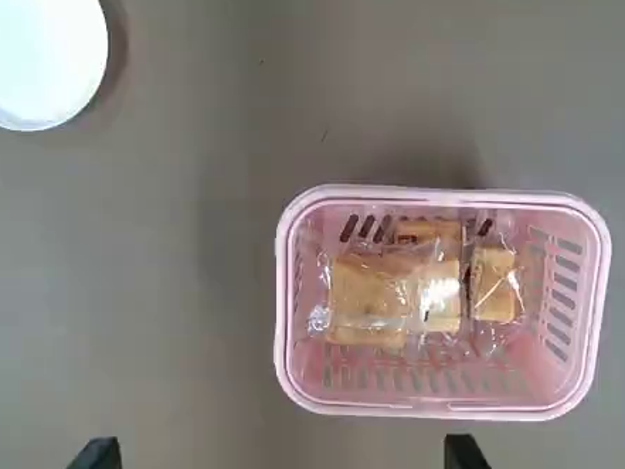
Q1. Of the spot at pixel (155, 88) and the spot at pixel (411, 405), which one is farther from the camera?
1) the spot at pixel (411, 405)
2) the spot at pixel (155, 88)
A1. 2

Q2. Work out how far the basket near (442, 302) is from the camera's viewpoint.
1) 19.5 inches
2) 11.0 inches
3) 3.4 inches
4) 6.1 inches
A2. 1

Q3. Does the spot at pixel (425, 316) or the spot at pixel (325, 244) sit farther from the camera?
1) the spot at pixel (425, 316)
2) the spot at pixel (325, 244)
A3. 2

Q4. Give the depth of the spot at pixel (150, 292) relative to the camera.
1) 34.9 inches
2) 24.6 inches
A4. 2

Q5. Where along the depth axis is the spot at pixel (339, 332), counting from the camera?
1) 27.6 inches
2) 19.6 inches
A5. 2

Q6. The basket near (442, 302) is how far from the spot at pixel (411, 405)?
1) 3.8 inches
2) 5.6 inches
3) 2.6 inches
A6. 1

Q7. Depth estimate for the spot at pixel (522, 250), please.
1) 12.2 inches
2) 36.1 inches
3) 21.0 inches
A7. 3

